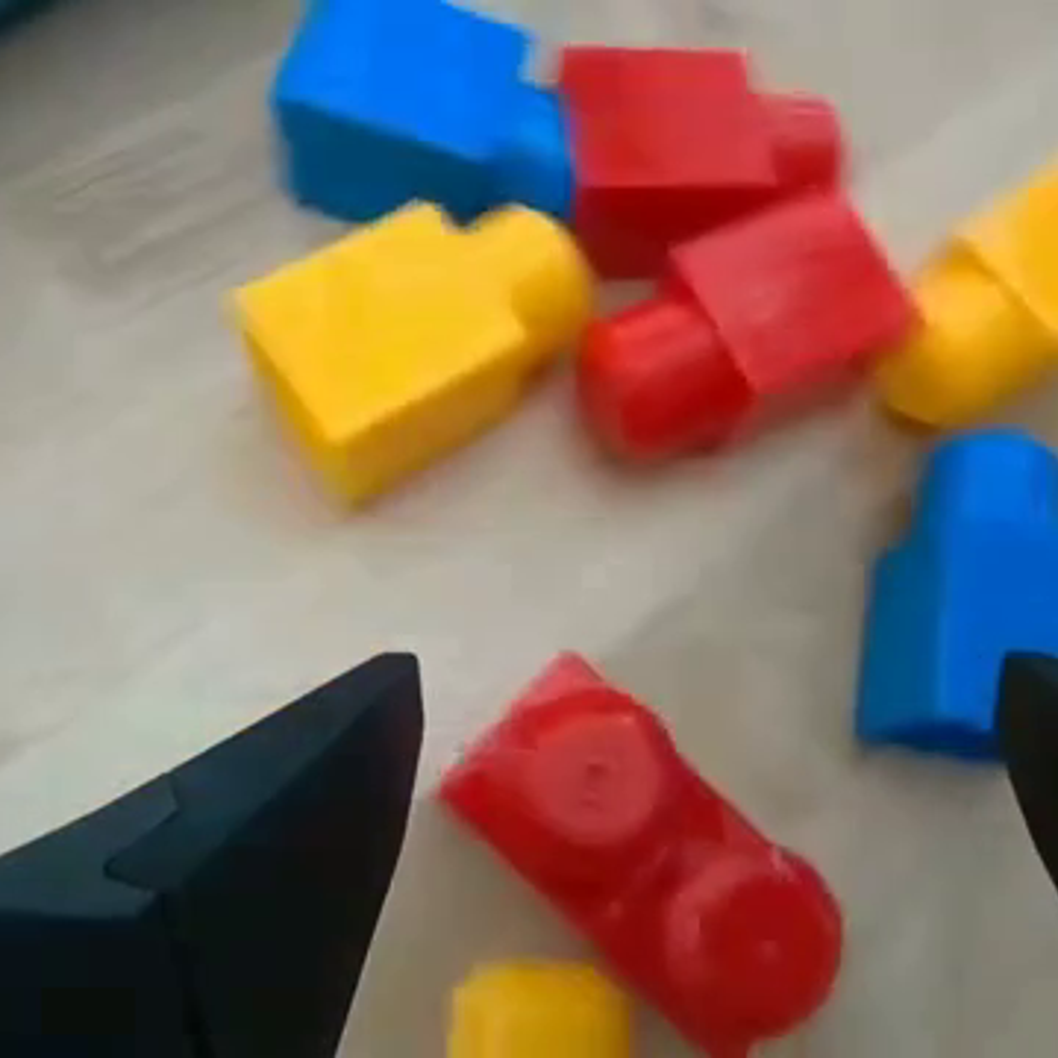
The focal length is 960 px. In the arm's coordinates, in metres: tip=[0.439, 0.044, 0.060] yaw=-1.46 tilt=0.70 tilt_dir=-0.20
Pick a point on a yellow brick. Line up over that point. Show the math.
Yellow brick: at (401, 327)
Going straight down, the gripper lands at: (627, 736)
Offset right in the picture ≈ -0.037 m
Offset up in the picture ≈ 0.064 m
Picture right, in the arm's axes = (cos(yaw), sin(yaw)) = (cos(-1.46), sin(-1.46)) = (0.111, -0.994)
Picture up, in the arm's axes = (-sin(yaw), cos(yaw)) = (0.994, 0.111)
Move = offset right × picture right + offset up × picture up = -0.037 × (0.111, -0.994) + 0.064 × (0.994, 0.111) = (0.060, 0.044) m
Goal = tip + move = (0.439, 0.044) + (0.060, 0.044) = (0.499, 0.088) m
Distance to move = √(0.060² + 0.044²) = 0.074 m
Lined up to begin with (within 0.02 m)? 0.074 ≥ 0.02, so no
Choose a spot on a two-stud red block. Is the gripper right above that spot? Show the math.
Two-stud red block: at (706, 909)
Going straight down, the gripper lands at: (627, 736)
Offset right in the picture ≈ 0.011 m
Offset up in the picture ≈ -0.024 m
Picture right, in the arm's axes = (cos(yaw), sin(yaw)) = (cos(-1.46), sin(-1.46)) = (0.111, -0.994)
Picture up, in the arm's axes = (-sin(yaw), cos(yaw)) = (0.994, 0.111)
Move = offset right × picture right + offset up × picture up = 0.011 × (0.111, -0.994) + (-0.024) × (0.994, 0.111) = (-0.023, -0.014) m
Goal = tip + move = (0.439, 0.044) + (-0.023, -0.014) = (0.416, 0.030) m
Distance to move = √((-0.023)² + (-0.014)²) = 0.027 m
Lined up (within 0.02 m)? 0.027 ≥ 0.02, so no
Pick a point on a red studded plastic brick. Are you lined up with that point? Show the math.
Red studded plastic brick: at (695, 145)
Going straight down, the gripper lands at: (627, 736)
Offset right in the picture ≈ 0.012 m
Offset up in the picture ≈ 0.105 m
Picture right, in the arm's axes = (cos(yaw), sin(yaw)) = (cos(-1.46), sin(-1.46)) = (0.111, -0.994)
Picture up, in the arm's axes = (-sin(yaw), cos(yaw)) = (0.994, 0.111)
Move = offset right × picture right + offset up × picture up = 0.012 × (0.111, -0.994) + 0.105 × (0.994, 0.111) = (0.106, 0.000) m
Goal = tip + move = (0.439, 0.044) + (0.106, 0.000) = (0.545, 0.044) m
Distance to move = √(0.106² + 0.000²) = 0.106 m
Lined up (within 0.02 m)? 0.106 ≥ 0.02, so no
